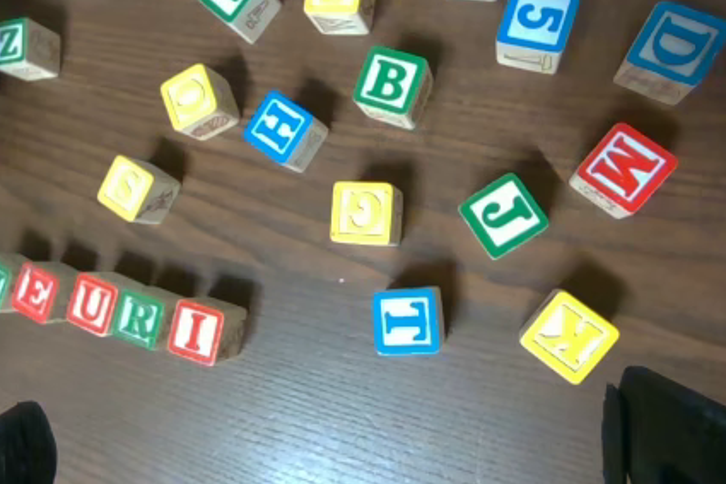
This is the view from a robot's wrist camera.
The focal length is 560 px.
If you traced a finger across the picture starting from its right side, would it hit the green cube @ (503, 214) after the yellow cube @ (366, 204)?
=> no
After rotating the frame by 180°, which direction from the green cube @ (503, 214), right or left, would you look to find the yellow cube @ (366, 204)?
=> right
